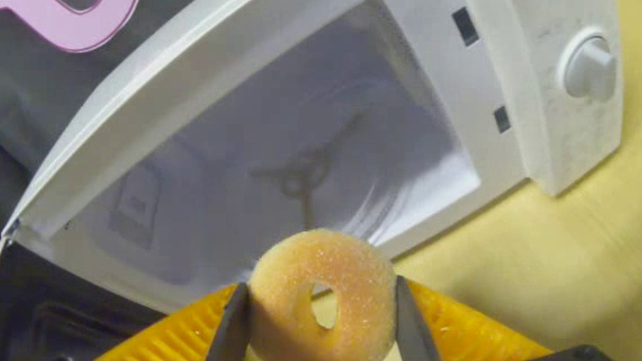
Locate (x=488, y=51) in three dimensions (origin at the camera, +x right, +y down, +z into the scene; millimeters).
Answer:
(92, -77, 167)

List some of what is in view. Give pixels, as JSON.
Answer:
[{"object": "sugared ring doughnut", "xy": [322, 307]}, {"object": "open white microwave oven", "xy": [383, 67]}]

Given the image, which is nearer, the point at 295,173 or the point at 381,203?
the point at 381,203

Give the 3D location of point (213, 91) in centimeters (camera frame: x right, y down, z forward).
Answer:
(-5.0, -4.6, 15.3)

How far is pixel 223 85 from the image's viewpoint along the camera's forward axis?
15.2cm

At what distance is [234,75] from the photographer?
150 millimetres

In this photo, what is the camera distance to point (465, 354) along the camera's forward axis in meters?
0.09

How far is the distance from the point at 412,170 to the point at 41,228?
0.29m

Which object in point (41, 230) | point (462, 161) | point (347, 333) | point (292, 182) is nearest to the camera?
point (347, 333)

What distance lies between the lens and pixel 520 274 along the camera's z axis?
0.23m

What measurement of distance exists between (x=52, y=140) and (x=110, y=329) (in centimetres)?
65.0

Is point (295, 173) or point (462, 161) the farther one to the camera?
point (295, 173)

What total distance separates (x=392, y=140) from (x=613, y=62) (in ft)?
0.71

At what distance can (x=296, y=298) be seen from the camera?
131mm

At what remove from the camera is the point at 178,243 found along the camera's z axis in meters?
0.31

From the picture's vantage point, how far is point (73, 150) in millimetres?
159

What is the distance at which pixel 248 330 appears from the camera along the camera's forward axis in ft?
0.43

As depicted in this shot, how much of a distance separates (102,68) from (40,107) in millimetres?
197
